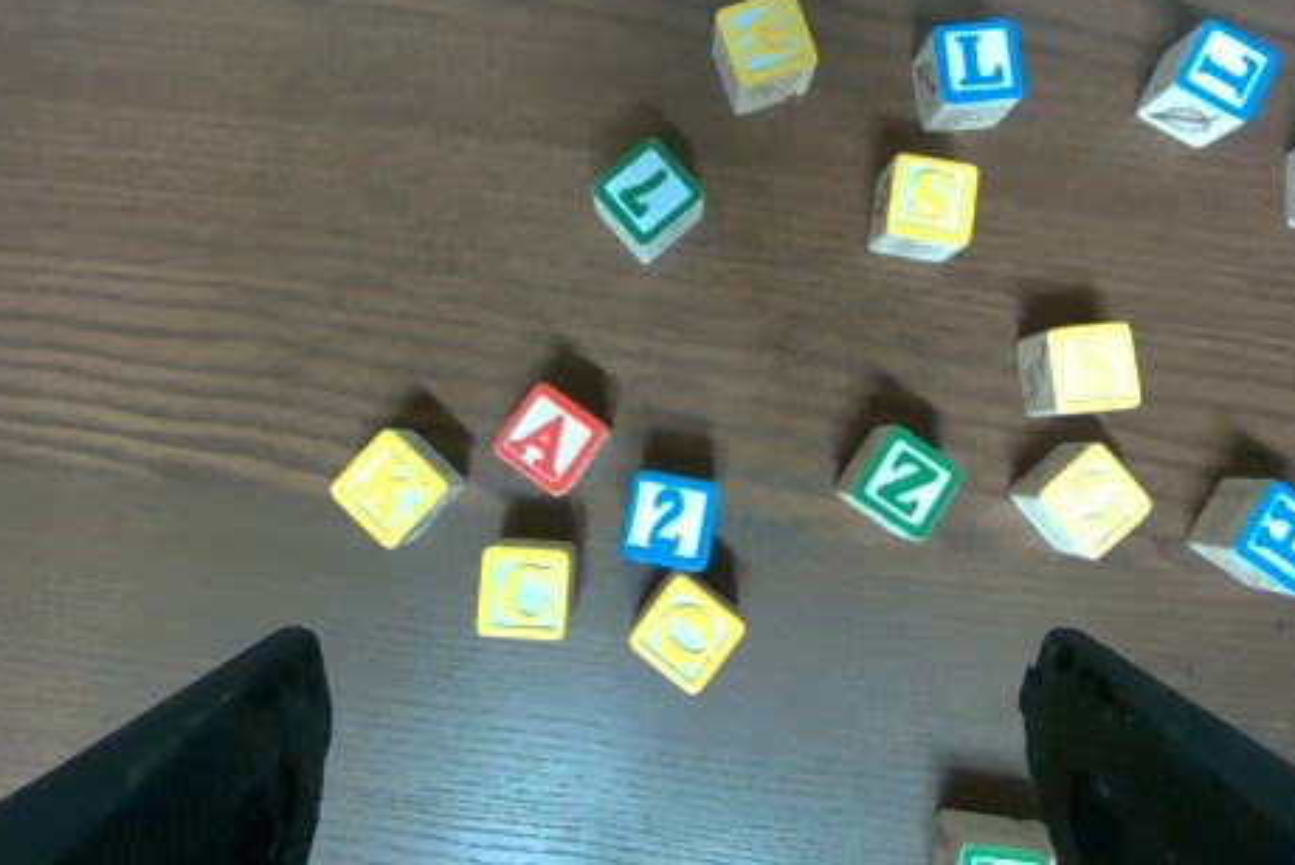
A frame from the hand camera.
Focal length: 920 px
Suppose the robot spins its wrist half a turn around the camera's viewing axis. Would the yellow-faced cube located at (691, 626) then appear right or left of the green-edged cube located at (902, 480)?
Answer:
right
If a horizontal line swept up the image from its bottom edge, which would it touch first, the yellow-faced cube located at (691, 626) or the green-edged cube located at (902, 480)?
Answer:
the yellow-faced cube
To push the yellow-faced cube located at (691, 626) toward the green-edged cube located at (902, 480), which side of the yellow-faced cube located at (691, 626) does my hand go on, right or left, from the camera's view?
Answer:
left
